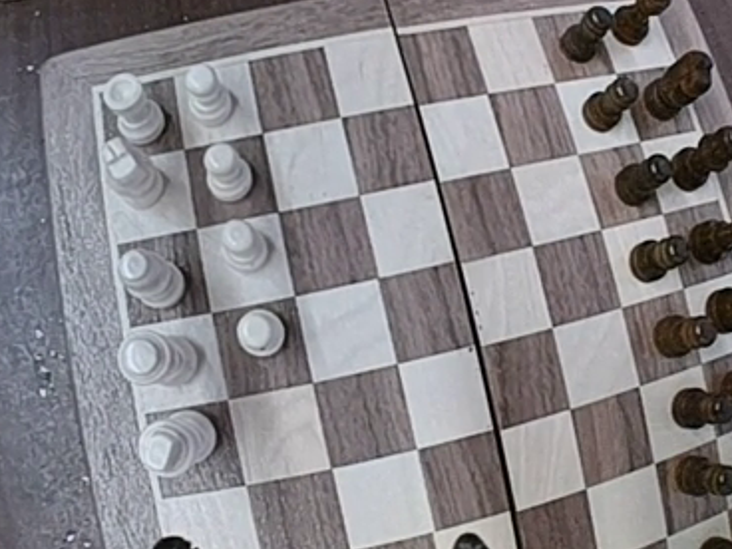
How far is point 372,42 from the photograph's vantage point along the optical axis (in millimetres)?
251

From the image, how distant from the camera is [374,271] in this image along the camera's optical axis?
0.778 ft

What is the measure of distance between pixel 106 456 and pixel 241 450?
48mm

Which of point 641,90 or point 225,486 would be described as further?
point 641,90

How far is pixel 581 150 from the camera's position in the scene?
9.94 inches

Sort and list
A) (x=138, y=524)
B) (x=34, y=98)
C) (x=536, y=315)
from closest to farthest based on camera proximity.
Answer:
(x=138, y=524), (x=536, y=315), (x=34, y=98)

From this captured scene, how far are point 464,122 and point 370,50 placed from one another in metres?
0.045

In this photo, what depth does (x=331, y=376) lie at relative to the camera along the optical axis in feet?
0.757

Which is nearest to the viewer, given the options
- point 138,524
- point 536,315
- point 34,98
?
point 138,524

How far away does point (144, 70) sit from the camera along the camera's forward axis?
9.53 inches

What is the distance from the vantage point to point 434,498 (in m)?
0.227

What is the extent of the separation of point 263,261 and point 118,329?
0.057m

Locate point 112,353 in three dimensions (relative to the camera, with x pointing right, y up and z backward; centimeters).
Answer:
(-8.8, -2.9, -22.5)

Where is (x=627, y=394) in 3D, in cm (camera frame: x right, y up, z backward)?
(9.8, -4.6, -23.9)

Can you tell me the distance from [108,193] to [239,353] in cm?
7.6

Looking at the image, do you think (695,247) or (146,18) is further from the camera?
(146,18)

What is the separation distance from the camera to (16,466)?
0.238 m

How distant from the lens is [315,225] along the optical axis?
0.781 feet

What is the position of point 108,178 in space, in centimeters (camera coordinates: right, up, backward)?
(-9.5, 3.5, -23.4)

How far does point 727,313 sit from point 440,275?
114mm

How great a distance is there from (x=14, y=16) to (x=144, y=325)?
0.539ft

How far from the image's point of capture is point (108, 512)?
0.711 ft

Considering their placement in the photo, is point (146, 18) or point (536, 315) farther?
point (146, 18)
